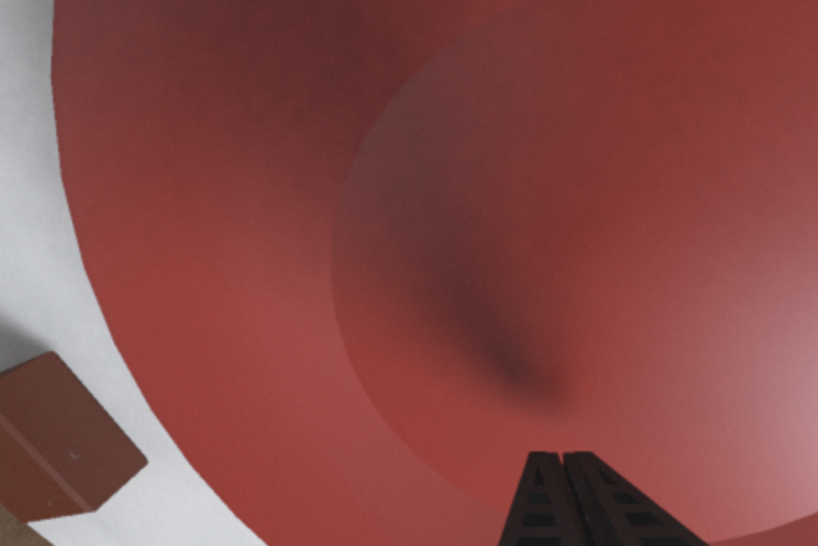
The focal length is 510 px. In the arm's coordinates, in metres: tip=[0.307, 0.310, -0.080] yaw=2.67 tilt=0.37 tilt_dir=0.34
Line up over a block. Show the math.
Block: pixel (48, 443)
Spot straight below the gripper: (564, 430)
Error right in the picture ≈ -0.150 m
Error up in the picture ≈ -0.025 m
Picture right, in the arm's axes = (cos(yaw), sin(yaw)) = (cos(2.67), sin(2.67)) = (-0.891, 0.454)
Picture up, in the arm's axes = (-sin(yaw), cos(yaw)) = (-0.454, -0.891)
Move = error right × picture right + error up × picture up = -0.150 × (-0.891, 0.454) + (-0.025) × (-0.454, -0.891) = (0.145, -0.046) m
New position = tip + move = (0.307, 0.310) + (0.145, -0.046) = (0.452, 0.264) m
Distance to move = √(0.145² + (-0.046)²) = 0.152 m
Lined up already (within 0.02 m)? 0.152 ≥ 0.02, so no
